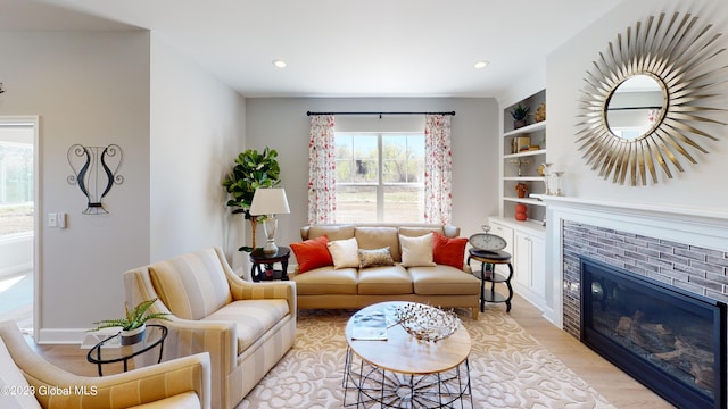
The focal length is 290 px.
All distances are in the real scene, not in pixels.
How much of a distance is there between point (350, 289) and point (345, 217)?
1.85 meters

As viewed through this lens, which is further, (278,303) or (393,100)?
(393,100)

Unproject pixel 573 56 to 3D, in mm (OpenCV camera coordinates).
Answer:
(2067, -1462, 2848)

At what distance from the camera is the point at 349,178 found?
15.6ft

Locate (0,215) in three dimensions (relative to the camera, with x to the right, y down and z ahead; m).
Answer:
(-6.17, 0.18, 4.91)

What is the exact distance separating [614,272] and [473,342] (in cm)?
132

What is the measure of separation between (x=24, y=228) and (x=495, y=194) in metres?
8.37

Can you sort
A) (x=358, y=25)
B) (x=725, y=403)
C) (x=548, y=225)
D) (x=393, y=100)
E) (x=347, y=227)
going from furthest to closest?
(x=393, y=100) > (x=347, y=227) > (x=548, y=225) > (x=358, y=25) > (x=725, y=403)

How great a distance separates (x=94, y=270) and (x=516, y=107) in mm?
5462

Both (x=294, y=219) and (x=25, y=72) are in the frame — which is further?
(x=294, y=219)

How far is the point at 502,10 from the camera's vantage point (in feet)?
7.73

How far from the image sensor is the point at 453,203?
4.69 m

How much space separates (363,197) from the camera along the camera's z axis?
15.7 ft

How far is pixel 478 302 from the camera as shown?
3.09 metres

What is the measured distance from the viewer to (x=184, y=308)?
80.9 inches

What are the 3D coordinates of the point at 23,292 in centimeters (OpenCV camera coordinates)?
(-471, 122, 400)

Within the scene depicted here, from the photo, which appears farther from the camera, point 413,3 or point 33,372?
point 413,3

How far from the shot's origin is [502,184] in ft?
15.1

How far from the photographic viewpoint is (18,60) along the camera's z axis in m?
2.65

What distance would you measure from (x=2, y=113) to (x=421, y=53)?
159 inches

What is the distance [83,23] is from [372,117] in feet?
11.0

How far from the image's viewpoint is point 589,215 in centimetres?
258

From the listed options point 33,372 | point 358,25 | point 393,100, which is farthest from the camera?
point 393,100
